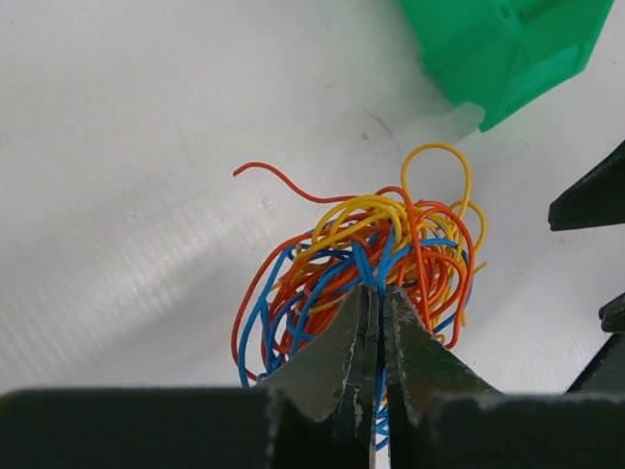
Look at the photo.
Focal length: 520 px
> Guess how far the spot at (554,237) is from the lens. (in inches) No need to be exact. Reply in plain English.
The spot at (554,237) has a depth from the camera of 15 in.
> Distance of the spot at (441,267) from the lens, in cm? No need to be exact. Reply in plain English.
The camera is separated from the spot at (441,267) by 18 cm.
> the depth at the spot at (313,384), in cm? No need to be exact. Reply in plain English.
Relative to the camera, the spot at (313,384) sits at a depth of 8 cm.
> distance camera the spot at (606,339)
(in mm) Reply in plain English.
In camera coordinates, the spot at (606,339) has a depth of 389 mm.
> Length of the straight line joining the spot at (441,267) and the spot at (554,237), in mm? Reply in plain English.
Going straight from the spot at (441,267) to the spot at (554,237) covers 245 mm.
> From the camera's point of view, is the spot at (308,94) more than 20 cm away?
Yep
